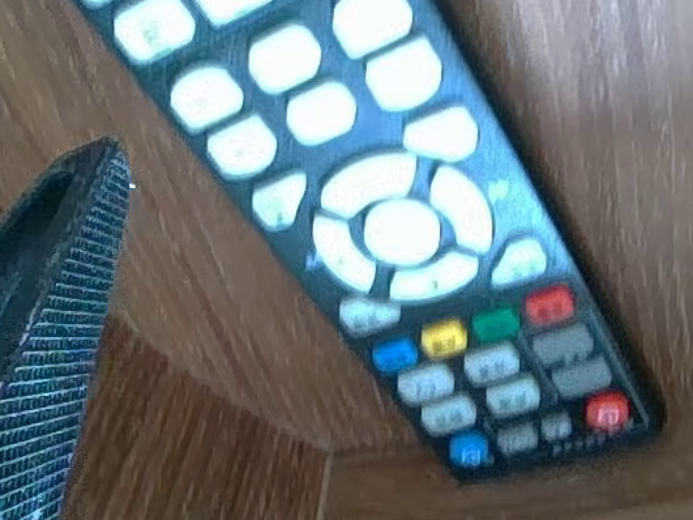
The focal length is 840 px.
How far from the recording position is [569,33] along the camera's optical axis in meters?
0.134

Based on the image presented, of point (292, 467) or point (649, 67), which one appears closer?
point (649, 67)

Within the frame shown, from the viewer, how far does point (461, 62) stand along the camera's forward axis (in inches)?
4.83

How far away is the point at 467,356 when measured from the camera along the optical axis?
0.164 metres

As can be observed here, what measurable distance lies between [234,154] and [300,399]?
0.277 ft

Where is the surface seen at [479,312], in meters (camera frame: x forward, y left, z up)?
(0.156, -0.025, -0.009)

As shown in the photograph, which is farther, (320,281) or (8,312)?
(320,281)

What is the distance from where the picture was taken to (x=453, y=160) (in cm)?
13.4

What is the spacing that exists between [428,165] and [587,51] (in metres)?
0.033

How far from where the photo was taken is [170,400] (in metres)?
0.196

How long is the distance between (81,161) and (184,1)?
31mm

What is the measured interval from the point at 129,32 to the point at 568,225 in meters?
0.080

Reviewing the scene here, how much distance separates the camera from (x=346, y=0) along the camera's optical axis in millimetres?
118

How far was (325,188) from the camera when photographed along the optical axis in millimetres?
140

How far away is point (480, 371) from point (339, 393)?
46mm

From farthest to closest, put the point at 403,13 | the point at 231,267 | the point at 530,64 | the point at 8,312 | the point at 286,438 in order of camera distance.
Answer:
the point at 286,438
the point at 231,267
the point at 530,64
the point at 403,13
the point at 8,312

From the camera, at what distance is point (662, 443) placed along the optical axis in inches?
7.32

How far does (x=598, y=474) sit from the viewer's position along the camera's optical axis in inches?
7.32

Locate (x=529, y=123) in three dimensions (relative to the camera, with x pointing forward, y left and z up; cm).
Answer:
(14.5, -3.2, 2.4)

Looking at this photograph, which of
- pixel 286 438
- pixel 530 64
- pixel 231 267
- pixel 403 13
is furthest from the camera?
pixel 286 438

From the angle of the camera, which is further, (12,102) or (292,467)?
(292,467)

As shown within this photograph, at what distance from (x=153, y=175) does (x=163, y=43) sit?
0.155 ft

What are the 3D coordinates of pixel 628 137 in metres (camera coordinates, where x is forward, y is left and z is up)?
(0.145, -0.050, 0.022)
